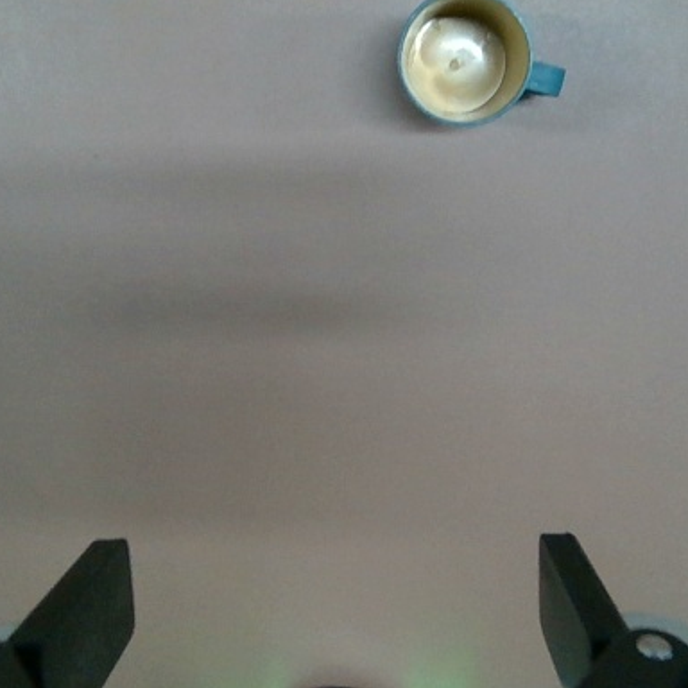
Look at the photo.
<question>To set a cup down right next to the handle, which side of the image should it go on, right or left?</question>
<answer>right</answer>
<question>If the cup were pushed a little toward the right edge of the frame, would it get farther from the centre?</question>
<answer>yes</answer>
